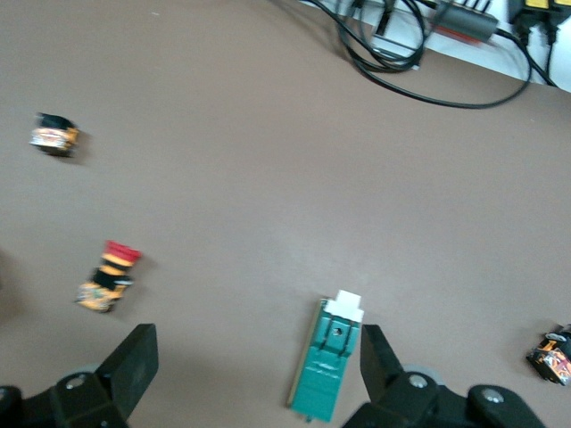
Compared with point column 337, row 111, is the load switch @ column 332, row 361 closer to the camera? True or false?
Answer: True
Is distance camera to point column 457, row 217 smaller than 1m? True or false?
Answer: True
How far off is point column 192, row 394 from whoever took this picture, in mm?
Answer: Estimated at 372mm.
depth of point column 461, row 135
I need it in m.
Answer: It's about 0.471m away.
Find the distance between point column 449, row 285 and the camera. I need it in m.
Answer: I'd say 0.419m.
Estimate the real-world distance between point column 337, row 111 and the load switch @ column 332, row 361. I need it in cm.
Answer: Straight line: 31.5cm.
